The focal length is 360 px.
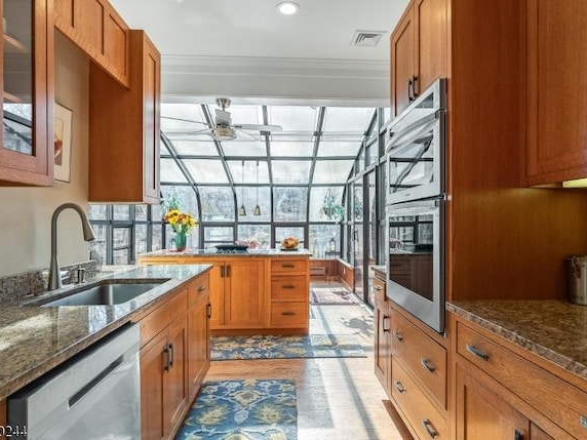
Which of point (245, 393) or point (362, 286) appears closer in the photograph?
point (245, 393)

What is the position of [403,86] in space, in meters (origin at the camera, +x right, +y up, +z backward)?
(0.67, 0.81, -2.17)

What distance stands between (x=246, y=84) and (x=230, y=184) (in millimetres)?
4289

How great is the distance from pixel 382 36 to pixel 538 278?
90.0 inches

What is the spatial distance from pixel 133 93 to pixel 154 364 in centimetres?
169

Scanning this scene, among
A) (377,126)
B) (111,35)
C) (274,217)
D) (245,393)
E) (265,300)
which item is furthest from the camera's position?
(274,217)

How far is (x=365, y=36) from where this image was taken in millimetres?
2951

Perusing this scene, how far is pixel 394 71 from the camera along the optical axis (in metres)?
2.34

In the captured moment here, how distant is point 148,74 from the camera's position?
245 cm

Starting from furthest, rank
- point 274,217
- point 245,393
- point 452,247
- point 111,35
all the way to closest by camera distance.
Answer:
point 274,217 > point 245,393 > point 111,35 > point 452,247

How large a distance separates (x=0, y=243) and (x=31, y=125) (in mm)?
671

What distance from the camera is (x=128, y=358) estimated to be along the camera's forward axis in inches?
51.5

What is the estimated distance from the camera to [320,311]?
5138 mm

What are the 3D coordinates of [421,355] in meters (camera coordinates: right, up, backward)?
(0.65, -0.69, -1.81)

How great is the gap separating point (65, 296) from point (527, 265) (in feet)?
7.10

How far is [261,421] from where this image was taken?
7.52ft

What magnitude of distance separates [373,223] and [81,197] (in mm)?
3918

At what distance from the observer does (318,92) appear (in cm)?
355

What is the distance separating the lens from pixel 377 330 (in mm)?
2661

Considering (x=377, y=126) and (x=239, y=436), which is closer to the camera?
(x=239, y=436)

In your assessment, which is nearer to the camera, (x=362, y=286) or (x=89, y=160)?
(x=89, y=160)

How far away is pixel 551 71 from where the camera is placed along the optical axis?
1386 millimetres

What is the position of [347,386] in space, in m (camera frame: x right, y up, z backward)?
(0.42, -1.29, -2.77)
